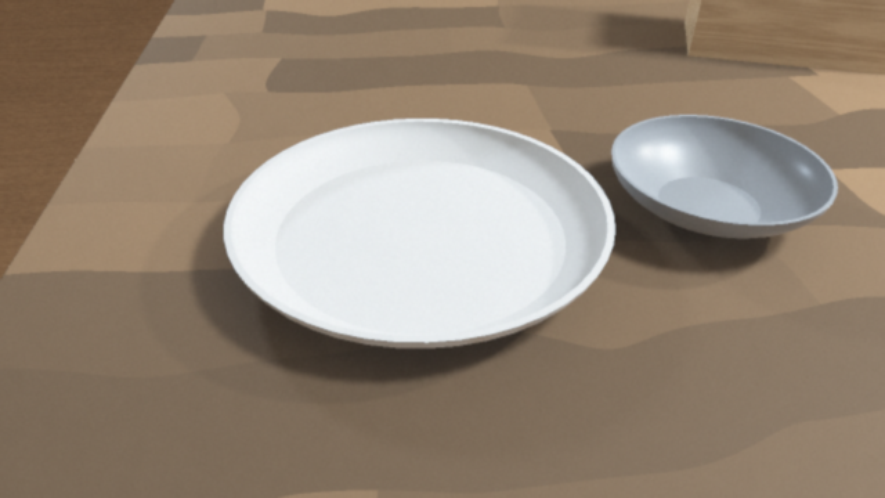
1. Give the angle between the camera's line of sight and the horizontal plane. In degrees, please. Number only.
37
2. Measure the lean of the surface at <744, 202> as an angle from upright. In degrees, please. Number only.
90
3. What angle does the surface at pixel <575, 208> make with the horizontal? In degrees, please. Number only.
35
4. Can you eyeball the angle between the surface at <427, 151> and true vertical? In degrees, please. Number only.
59
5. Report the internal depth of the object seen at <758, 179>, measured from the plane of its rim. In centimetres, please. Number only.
1.9
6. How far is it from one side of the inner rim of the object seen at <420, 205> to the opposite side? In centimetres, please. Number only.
13.6
